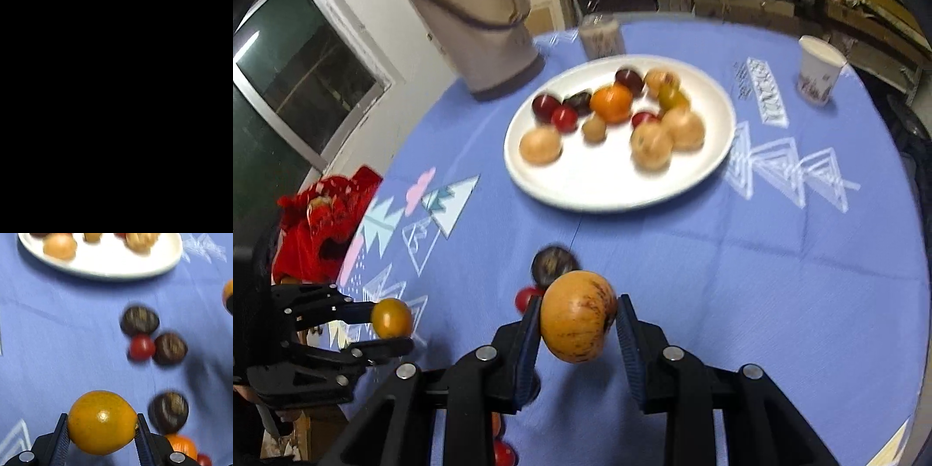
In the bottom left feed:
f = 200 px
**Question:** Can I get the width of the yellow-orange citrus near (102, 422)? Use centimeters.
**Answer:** The yellow-orange citrus near (102, 422): about 3.5 centimeters.

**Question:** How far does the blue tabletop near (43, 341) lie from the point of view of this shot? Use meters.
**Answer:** Somewhere near 0.210 meters.

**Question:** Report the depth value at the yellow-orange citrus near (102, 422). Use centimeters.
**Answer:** The depth is 9.5 centimeters.

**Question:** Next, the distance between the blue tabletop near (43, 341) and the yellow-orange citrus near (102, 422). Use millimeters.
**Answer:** ~143 millimeters

